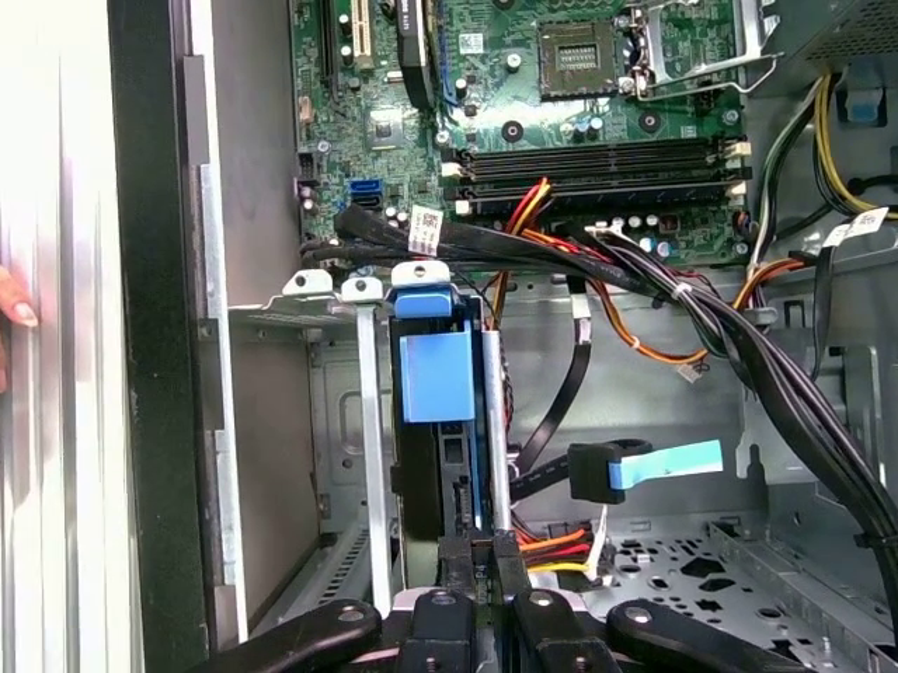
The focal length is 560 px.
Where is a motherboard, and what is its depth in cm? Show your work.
Pixel: (568, 119)
Endpoints: (296, 132), (742, 132)
Size in pixels = 742 - 296 = 446 px
Real size: about 24.4 cm
Distance from the camera = focal length * real size / size in pixels = 560 * 24.4 / 446 = 30.6 cm
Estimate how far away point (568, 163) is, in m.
0.30
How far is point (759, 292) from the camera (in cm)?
27.8
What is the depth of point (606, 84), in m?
0.30
